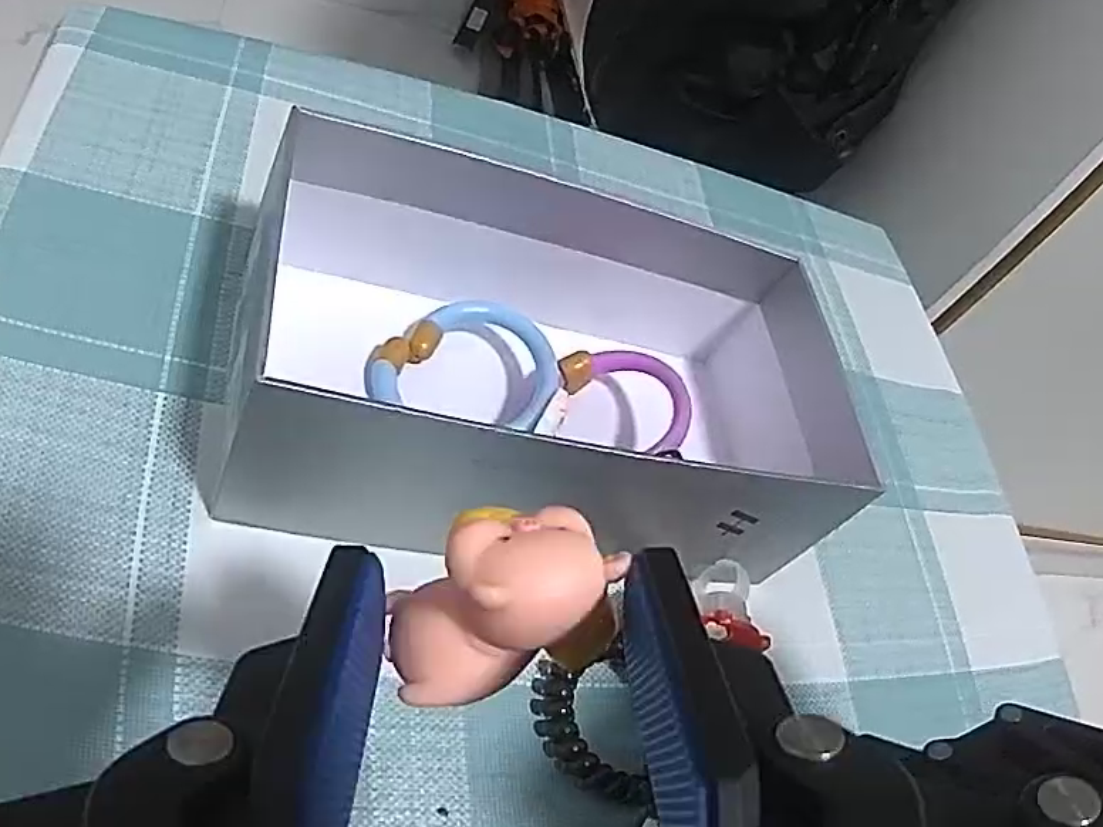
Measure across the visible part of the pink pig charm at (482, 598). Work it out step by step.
True size ≈ 1.7 cm
Opposite edges: (445, 563), (539, 650)
Apparent size = √((539 − 445)² + (650 − 563)²) = 128 px
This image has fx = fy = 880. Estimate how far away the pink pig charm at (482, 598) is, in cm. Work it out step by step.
Depth = focal length × true size ÷ apparent size = 880 × 1.7 ÷ 128 = 11.7 cm
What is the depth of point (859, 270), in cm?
44.1
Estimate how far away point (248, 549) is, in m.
0.22
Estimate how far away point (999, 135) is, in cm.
50.0
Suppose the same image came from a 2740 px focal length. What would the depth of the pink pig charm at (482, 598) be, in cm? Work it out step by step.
Depth = focal length × true size ÷ apparent size = 2740 × 1.7 ÷ 128 = 36.4 cm
